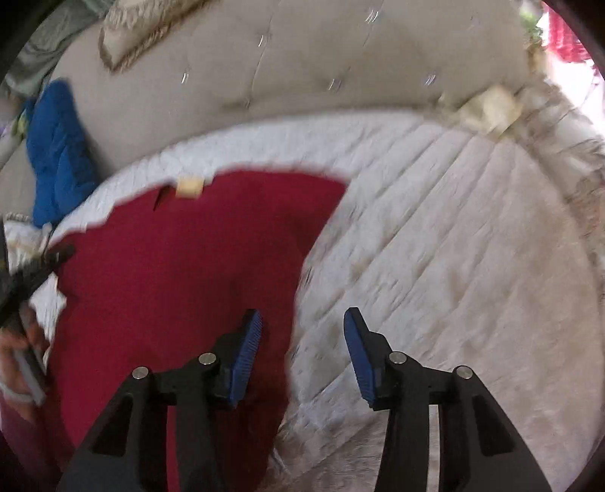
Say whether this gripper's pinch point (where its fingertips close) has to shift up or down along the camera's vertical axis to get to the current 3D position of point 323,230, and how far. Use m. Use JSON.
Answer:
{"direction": "up", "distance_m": 0.055}

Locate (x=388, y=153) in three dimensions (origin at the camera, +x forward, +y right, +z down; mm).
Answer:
(221, 92, -108)

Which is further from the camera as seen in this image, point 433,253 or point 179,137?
point 179,137

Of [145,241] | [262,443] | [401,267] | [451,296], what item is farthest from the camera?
[145,241]

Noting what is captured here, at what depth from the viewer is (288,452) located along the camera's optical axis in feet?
0.314

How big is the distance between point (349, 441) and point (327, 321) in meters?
0.076

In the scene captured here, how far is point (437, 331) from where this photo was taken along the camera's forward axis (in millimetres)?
118

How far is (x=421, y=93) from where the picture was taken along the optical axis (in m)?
0.272

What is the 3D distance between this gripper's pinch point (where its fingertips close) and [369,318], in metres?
0.040

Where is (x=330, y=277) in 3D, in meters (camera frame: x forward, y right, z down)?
(0.156, 0.019, 0.016)

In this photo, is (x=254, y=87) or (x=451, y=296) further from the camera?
(x=254, y=87)

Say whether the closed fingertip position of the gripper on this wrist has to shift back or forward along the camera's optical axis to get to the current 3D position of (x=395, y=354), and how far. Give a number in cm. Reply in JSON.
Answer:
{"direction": "back", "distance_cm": 5.3}

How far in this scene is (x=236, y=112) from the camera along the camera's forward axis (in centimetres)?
34.8

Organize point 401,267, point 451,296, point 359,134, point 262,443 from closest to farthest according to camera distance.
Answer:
point 262,443 → point 451,296 → point 401,267 → point 359,134

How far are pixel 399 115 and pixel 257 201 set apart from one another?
10.22 inches

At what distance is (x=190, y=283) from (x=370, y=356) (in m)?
0.129

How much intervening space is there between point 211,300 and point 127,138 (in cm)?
58.2

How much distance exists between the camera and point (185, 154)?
0.347 m

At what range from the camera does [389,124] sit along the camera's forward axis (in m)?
0.261

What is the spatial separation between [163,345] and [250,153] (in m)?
0.251

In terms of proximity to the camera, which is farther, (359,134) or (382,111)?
(382,111)

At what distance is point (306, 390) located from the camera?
118 mm

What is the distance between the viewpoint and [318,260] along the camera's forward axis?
0.545ft

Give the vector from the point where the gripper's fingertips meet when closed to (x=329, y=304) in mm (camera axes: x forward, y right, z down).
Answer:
(16, 16, -4)

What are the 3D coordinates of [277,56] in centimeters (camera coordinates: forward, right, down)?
(25.6, -3.9, -29.9)

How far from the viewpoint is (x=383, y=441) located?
8.9 cm

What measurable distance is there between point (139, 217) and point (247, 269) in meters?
0.191
